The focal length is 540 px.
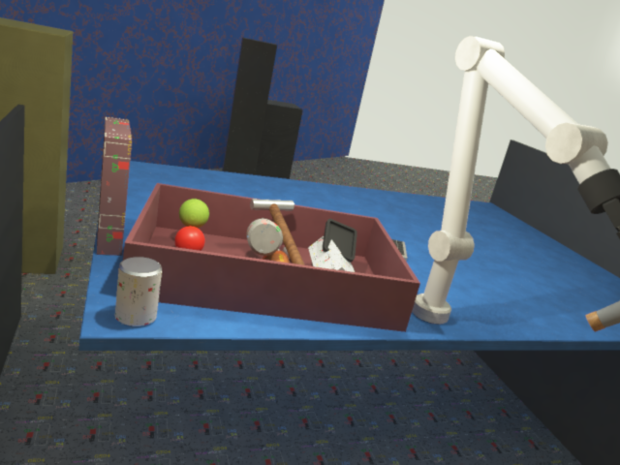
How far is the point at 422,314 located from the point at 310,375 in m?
0.968

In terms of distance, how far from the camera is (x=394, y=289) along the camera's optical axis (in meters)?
1.123

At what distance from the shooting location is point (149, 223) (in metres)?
1.272

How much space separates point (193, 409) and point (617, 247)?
154.4 cm

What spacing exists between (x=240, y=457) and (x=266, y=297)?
2.522 feet

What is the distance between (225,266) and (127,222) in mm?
485

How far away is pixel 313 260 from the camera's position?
1.294 meters

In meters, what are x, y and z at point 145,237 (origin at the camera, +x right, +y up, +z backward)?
(-0.379, -0.012, -1.240)

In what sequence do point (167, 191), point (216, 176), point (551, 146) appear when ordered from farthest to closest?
point (216, 176), point (167, 191), point (551, 146)

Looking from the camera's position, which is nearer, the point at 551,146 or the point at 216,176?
the point at 551,146

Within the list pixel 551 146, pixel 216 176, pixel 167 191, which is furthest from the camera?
pixel 216 176

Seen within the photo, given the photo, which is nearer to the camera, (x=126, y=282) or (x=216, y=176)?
(x=126, y=282)

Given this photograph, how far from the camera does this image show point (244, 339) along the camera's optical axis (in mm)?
1018

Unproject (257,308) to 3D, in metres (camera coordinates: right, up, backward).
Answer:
(-0.109, -0.157, -1.104)

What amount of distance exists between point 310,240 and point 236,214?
21.5cm

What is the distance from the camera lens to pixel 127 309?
37.86 inches

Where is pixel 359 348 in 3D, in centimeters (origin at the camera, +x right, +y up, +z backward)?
(10.3, -24.0, -110.8)

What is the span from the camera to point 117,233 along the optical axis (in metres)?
1.209

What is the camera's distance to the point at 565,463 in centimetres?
189.7

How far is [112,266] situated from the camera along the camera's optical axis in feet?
3.855

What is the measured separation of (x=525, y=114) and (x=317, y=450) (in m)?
1.225

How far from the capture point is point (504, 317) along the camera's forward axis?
1.340m
